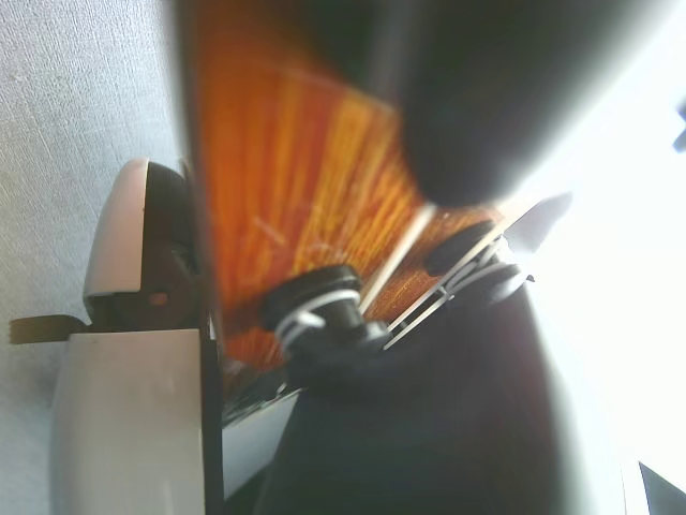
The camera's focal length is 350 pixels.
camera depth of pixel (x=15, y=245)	12.4 centimeters
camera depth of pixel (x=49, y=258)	13.7 centimeters
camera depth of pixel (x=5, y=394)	15.9 centimeters
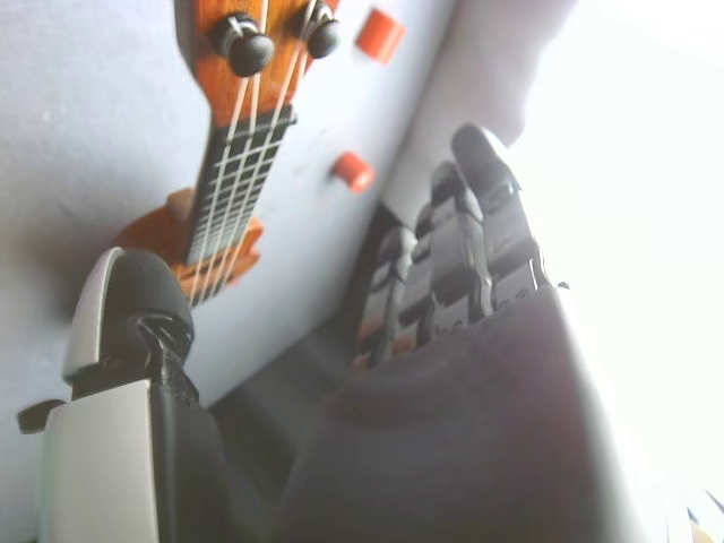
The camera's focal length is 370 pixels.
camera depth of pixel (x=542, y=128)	37.0 centimeters
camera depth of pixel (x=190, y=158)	25.4 centimeters
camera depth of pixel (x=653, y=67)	29.3 centimeters
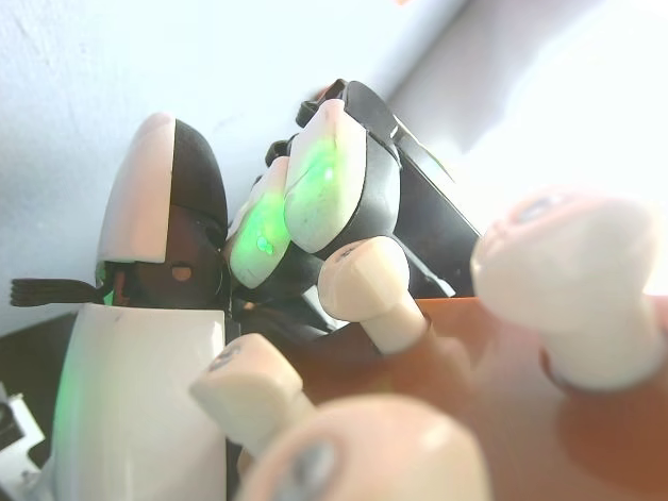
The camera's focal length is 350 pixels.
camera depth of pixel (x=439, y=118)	41.8 centimeters
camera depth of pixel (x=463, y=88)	38.6 centimeters
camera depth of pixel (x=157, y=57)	25.1 centimeters
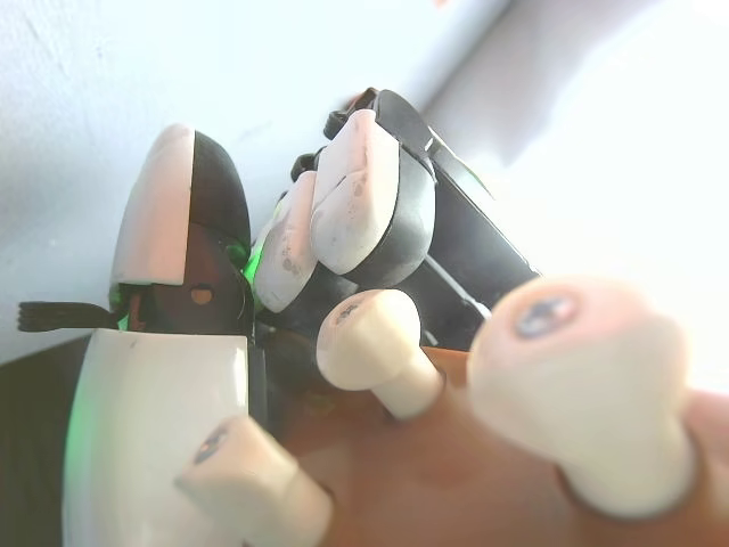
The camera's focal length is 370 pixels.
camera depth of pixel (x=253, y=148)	35.7 centimeters
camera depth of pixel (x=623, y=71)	30.3 centimeters
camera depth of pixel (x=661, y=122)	30.4 centimeters
